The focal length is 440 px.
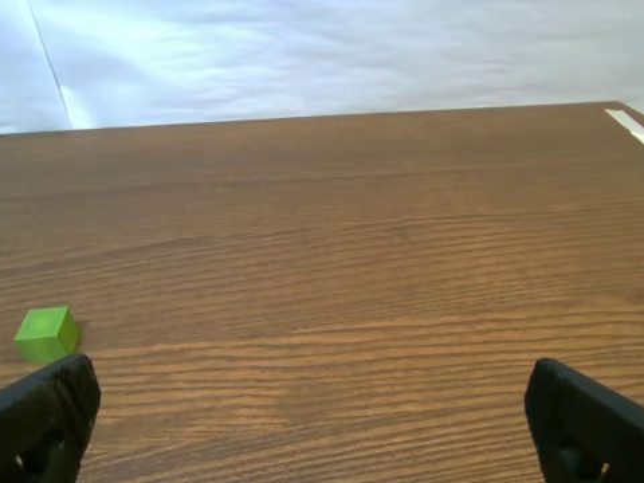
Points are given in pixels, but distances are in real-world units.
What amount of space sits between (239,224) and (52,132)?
0.34 metres

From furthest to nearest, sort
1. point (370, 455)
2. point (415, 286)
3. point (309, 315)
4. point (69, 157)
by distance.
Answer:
1. point (69, 157)
2. point (415, 286)
3. point (309, 315)
4. point (370, 455)

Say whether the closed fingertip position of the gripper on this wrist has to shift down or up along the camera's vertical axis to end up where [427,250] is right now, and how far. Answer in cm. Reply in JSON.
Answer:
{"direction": "up", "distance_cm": 2.4}

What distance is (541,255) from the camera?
0.38 m

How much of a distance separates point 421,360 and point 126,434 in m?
0.19

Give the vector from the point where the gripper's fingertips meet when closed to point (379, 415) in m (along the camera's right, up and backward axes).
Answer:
(0.037, -0.072, -0.163)

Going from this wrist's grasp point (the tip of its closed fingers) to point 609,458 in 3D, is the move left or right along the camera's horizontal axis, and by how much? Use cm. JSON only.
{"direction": "right", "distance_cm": 5.0}

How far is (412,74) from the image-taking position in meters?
0.60

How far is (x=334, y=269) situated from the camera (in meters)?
0.36

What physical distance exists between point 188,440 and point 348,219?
0.796 feet

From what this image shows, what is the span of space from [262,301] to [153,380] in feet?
0.31

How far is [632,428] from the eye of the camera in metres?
0.07

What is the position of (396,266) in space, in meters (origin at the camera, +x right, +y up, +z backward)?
(0.062, -0.021, -0.369)

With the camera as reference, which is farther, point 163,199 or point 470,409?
point 163,199

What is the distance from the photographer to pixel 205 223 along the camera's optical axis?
414 mm

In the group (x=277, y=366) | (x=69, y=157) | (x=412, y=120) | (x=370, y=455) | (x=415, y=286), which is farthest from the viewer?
(x=412, y=120)

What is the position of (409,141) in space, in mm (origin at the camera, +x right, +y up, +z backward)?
(109, 125, -553)

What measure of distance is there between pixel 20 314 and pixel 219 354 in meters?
0.16

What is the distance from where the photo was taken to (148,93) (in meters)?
0.56

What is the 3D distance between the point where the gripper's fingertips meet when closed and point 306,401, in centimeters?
18.2

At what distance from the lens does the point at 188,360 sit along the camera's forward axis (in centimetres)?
29.0

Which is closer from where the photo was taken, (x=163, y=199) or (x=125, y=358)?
(x=125, y=358)

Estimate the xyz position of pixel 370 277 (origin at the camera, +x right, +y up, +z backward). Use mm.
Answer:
(39, -29, -358)

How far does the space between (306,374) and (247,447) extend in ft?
0.19

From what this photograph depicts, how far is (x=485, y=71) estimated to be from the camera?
0.61m

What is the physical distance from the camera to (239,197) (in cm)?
45.0

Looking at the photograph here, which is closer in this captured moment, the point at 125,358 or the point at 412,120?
the point at 125,358
